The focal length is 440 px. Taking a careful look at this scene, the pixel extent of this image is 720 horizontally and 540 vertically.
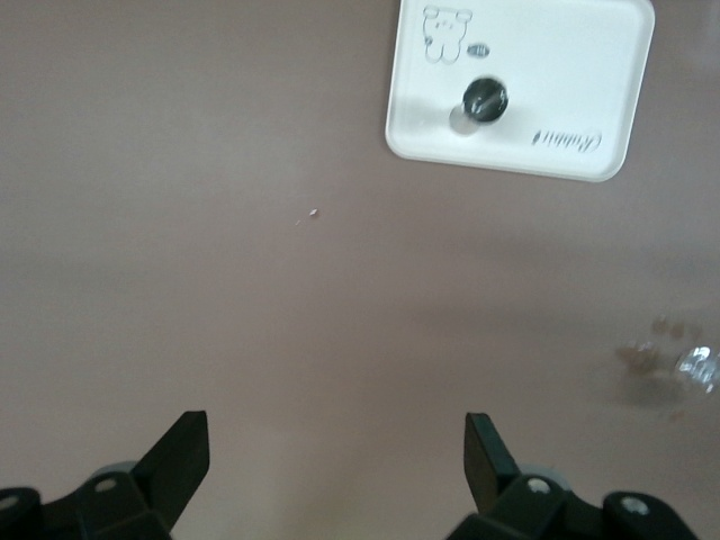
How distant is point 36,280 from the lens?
612 mm

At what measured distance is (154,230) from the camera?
0.595 meters

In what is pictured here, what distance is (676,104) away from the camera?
21.50 inches

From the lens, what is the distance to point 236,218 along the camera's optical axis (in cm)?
58.9

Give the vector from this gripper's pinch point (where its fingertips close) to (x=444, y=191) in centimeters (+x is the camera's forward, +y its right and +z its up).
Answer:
(41.1, 11.8, 17.2)

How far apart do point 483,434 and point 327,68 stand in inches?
20.76

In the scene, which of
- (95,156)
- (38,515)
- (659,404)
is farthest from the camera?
(659,404)

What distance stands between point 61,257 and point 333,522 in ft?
1.834

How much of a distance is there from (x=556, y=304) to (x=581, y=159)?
195 millimetres

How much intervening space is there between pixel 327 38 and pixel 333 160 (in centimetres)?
14.9

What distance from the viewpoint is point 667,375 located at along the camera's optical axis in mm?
612

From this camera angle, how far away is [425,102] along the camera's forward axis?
0.554 metres

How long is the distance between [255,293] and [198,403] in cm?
19.2

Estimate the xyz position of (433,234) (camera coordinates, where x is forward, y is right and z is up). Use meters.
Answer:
(0.586, 0.094, 0.054)

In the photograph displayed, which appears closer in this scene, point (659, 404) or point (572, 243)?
point (572, 243)

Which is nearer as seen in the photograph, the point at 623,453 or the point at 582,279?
the point at 582,279

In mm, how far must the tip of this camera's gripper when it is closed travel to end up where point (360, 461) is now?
531

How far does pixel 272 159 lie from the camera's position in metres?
0.573

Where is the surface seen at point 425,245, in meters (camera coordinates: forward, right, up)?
(0.588, 0.084, 0.039)

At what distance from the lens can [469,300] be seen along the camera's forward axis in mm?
600

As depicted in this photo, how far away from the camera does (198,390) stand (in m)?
0.637

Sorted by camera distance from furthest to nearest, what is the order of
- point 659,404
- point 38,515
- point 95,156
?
point 659,404 → point 95,156 → point 38,515

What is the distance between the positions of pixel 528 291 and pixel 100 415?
65.0cm

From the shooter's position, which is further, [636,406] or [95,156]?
[636,406]

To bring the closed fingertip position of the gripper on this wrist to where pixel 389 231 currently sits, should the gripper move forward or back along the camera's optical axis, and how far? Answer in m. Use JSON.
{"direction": "forward", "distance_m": 0.422}

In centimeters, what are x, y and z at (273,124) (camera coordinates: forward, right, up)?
(56.5, -11.6, 19.6)

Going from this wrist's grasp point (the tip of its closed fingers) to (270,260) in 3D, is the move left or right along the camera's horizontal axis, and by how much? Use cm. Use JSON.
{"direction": "left", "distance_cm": 11.7}
